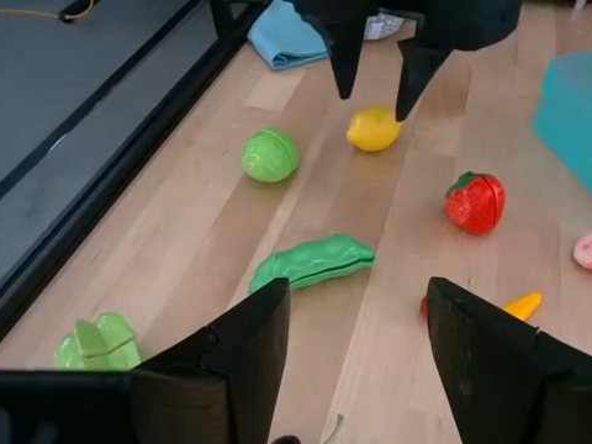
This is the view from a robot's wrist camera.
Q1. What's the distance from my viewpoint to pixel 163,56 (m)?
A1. Estimated at 2.114 m.

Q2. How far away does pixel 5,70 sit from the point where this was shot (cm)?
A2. Pixel 5,70 sits about 211.9 cm away.

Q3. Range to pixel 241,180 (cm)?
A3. Roughly 38.0 cm.

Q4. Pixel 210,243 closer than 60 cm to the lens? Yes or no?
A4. yes

